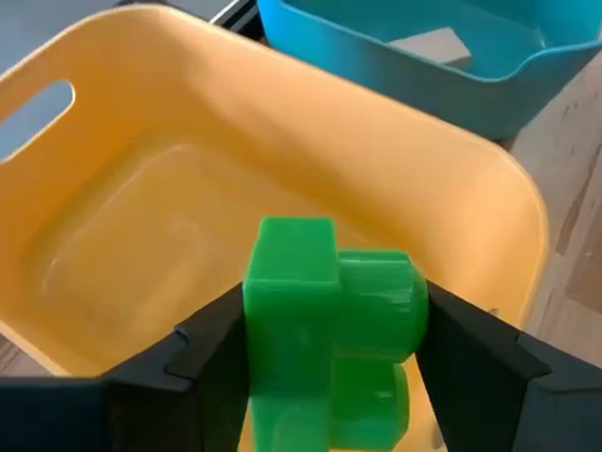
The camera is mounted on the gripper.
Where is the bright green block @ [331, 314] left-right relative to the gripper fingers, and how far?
Left by 0.004 meters

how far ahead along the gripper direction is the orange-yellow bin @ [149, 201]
0.117 meters

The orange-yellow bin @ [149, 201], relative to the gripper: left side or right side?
Left

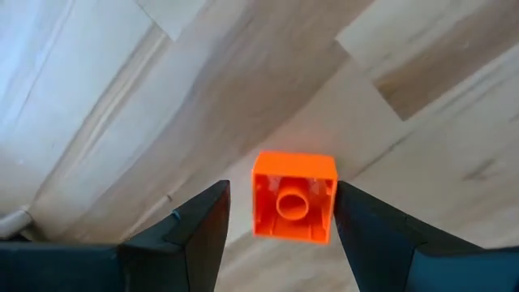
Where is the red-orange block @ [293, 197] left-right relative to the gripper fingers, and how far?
Right by 0.004 meters

